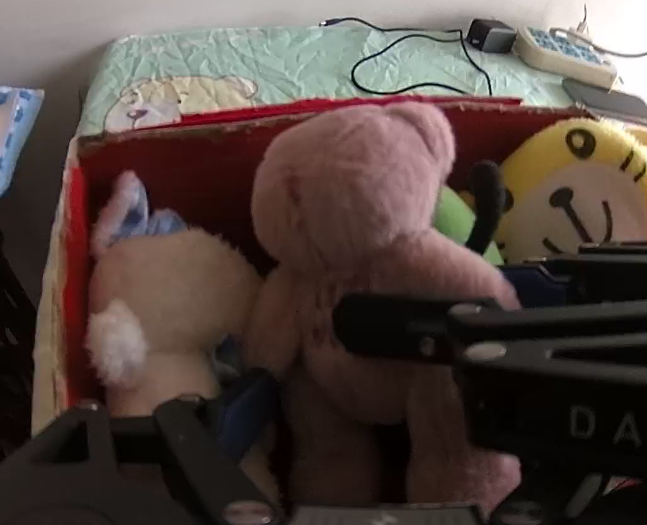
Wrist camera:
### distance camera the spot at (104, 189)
19.3 cm

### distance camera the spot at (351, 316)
13.0 cm

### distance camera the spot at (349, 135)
13.4 cm

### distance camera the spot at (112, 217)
18.2 cm

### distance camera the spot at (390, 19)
60.0 cm

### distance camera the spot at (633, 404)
5.7 cm

